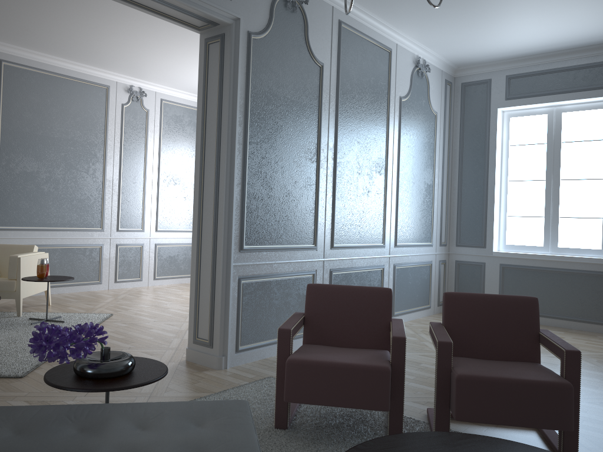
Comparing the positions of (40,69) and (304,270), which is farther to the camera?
(40,69)

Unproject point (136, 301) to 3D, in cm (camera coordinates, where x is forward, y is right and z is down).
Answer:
(584, -185, 94)

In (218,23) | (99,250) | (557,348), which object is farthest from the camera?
(99,250)

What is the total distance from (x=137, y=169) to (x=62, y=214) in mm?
1170

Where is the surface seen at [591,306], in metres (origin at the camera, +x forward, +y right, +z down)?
(5.00, 2.78, 0.86)

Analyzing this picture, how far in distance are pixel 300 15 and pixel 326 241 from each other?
1.71 metres

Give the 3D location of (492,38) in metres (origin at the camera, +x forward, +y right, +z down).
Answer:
(4.92, 1.80, -1.68)

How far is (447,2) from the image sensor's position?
417cm

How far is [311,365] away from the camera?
7.27 feet

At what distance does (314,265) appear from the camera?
4002 mm

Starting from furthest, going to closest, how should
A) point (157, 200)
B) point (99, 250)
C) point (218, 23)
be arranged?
1. point (157, 200)
2. point (99, 250)
3. point (218, 23)

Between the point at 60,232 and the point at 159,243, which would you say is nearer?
the point at 60,232

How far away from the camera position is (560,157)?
5.37 meters

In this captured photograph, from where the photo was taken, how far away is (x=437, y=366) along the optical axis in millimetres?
2219

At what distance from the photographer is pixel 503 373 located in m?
2.12

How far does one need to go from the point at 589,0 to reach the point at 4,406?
4574 mm

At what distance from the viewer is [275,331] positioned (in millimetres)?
3677

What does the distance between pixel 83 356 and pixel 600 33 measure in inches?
196

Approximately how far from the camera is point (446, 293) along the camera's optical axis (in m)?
2.60

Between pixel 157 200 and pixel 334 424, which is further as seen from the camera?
pixel 157 200

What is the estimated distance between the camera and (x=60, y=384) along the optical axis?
5.57ft

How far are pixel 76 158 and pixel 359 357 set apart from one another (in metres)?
5.13

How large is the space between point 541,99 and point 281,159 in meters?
3.18
